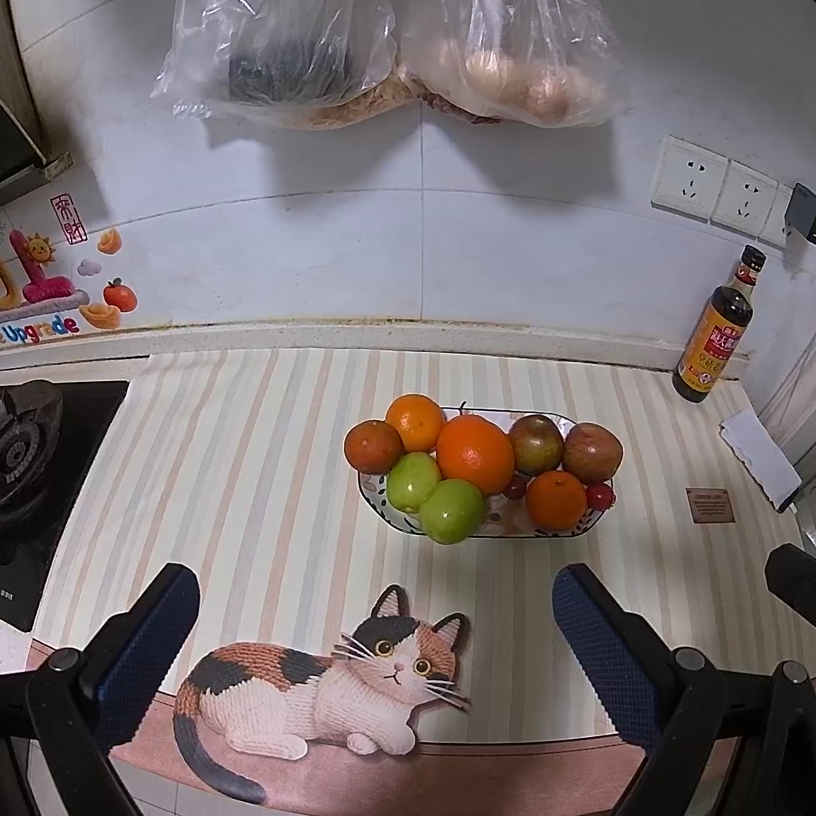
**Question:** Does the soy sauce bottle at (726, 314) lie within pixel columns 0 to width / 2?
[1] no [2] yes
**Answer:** [1]

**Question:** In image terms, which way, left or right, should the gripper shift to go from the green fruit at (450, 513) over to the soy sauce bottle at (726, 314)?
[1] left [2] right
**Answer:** [2]

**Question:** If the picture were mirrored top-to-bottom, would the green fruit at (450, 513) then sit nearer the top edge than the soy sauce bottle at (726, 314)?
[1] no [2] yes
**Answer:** [2]

